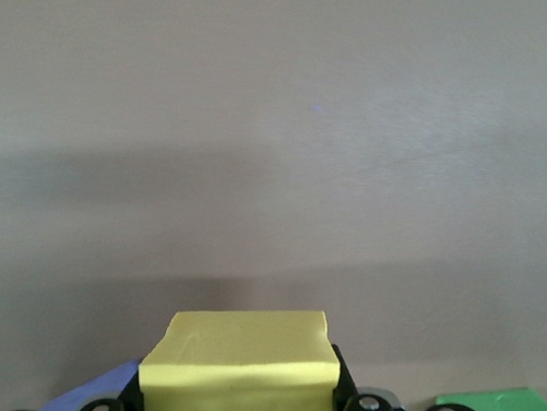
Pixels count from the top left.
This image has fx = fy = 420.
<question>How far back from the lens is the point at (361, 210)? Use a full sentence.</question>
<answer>The point at (361, 210) appears at a camera distance of 24.9 centimeters.</answer>
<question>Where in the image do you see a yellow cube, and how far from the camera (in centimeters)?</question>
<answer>(239, 383), 12.3 centimeters</answer>
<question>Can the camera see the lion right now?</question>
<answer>No</answer>
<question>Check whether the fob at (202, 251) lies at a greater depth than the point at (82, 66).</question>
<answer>I can't see the fob here.</answer>
